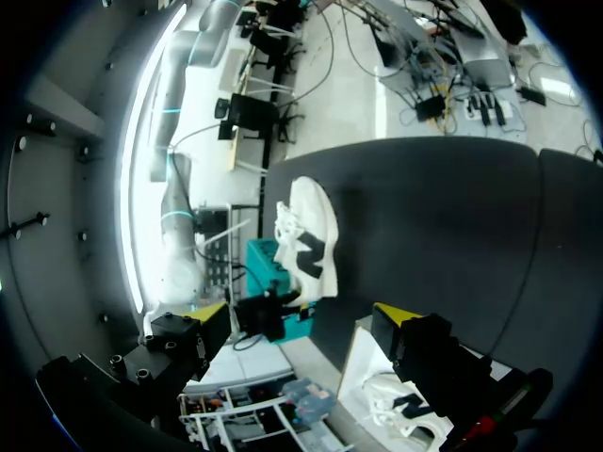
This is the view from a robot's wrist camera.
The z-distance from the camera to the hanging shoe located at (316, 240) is 0.393m.
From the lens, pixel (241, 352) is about 2.879m away.
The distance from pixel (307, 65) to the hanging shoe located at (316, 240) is 2.908m.
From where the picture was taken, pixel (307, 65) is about 2.081m away.
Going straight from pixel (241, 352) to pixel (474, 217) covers 3.646m.
